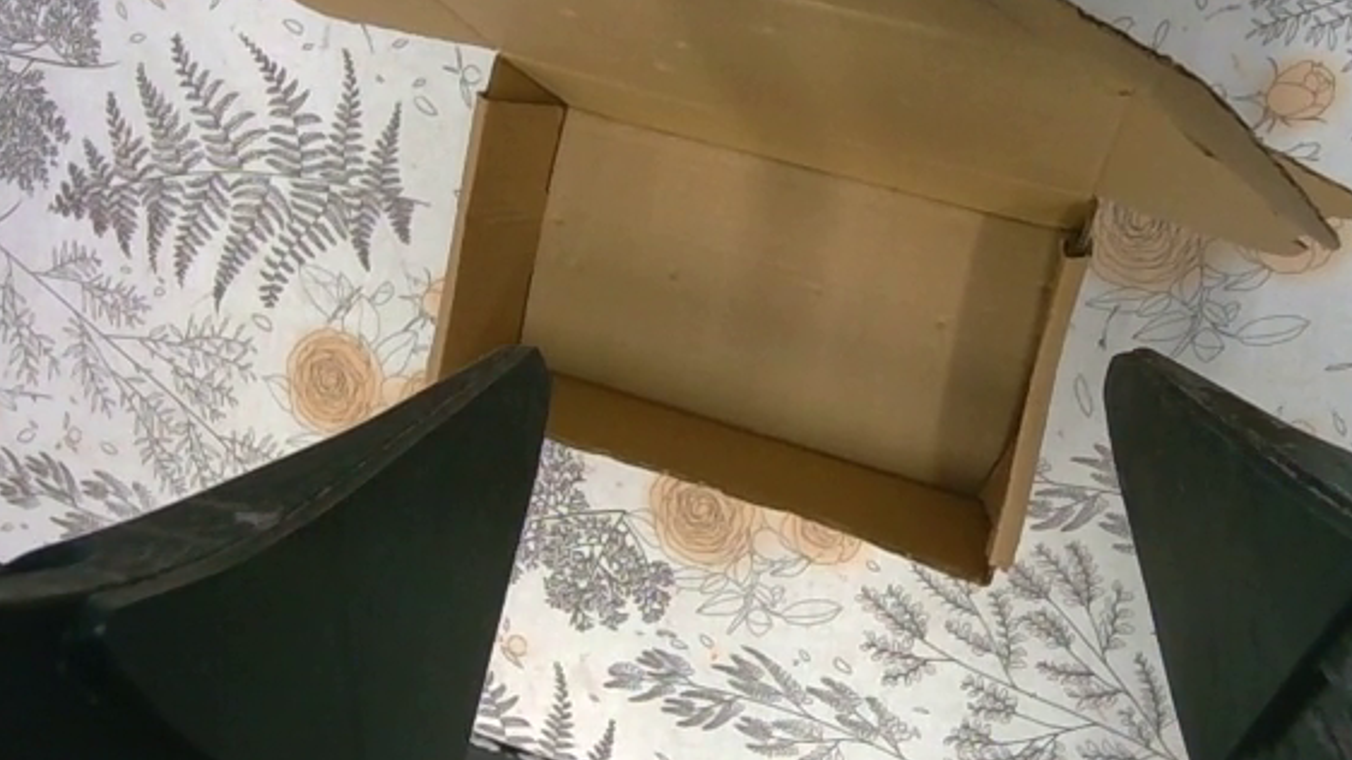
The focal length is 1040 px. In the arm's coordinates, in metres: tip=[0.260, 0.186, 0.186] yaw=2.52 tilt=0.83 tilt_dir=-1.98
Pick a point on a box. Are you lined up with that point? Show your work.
Box: at (674, 234)
Going straight down, the gripper lands at: (958, 261)
Offset right in the image ≈ -0.093 m
Offset up in the image ≈ 0.007 m
Image right, in the arm's axes = (cos(yaw), sin(yaw)) = (cos(2.52), sin(2.52)) = (-0.813, 0.582)
Image up, in the arm's axes = (-sin(yaw), cos(yaw)) = (-0.582, -0.813)
Move = offset right * image right + offset up * image up = -0.093 * (-0.813, 0.582) + 0.007 * (-0.582, -0.813) = (0.072, -0.060) m
Goal = tip + move = (0.260, 0.186) + (0.072, -0.060) = (0.332, 0.126) m
Length of the move = sqrt(0.072^2 + (-0.060)^2) = 0.094 m
Lined up (within 0.02 m)? 0.094 >= 0.02, so no
